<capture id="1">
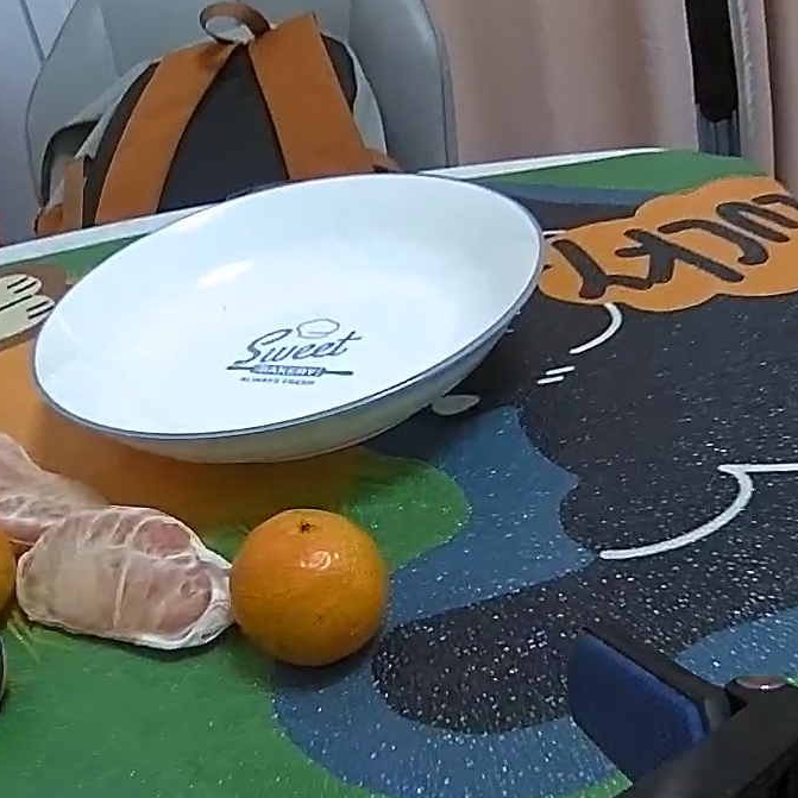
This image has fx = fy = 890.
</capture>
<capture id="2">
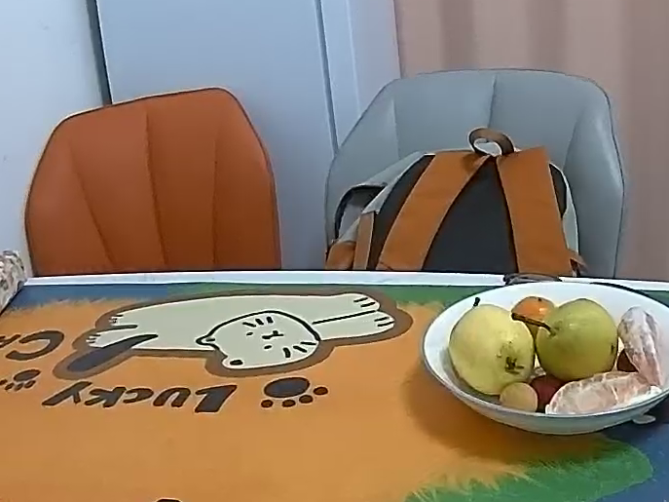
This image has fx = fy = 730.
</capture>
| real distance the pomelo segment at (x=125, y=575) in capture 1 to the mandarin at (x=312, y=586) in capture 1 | 2.6 inches |
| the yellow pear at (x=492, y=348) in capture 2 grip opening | 2.3 inches |
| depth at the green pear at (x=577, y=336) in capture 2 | 19.2 inches |
